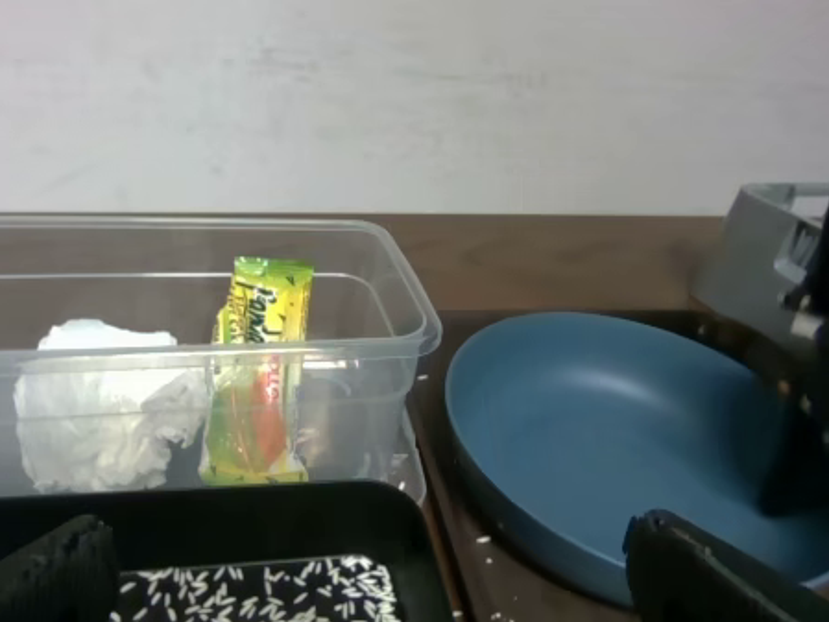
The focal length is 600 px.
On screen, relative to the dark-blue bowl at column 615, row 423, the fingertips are lower.
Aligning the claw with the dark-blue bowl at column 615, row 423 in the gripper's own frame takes 15 cm right and 14 cm down.
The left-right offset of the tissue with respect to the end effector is 11 cm left.
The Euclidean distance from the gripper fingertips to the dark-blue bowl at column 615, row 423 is 31 cm.
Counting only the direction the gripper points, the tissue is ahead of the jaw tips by 13 cm.
